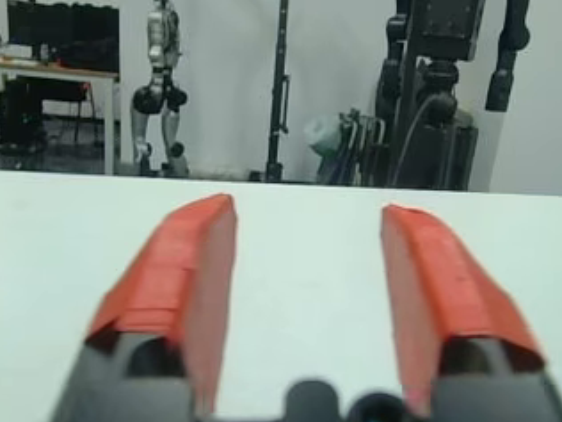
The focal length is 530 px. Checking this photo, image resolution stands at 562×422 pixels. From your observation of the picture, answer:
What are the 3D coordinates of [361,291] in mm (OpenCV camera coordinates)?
(63, 62, 407)

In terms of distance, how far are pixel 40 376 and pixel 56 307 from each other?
95mm

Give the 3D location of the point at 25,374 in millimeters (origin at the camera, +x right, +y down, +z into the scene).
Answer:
(-133, 86, 280)

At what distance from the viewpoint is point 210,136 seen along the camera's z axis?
321.8 centimetres

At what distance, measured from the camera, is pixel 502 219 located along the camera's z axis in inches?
26.14

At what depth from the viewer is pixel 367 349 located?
1.020 ft

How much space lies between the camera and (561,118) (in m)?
2.523

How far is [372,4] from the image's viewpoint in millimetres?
3049

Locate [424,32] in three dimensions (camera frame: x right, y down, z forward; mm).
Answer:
(499, -614, 1901)

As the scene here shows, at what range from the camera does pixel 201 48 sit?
3.118 m

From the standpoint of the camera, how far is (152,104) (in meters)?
3.034

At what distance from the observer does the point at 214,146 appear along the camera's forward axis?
3232mm

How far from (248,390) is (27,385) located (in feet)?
0.364

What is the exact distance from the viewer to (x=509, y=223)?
0.641 meters
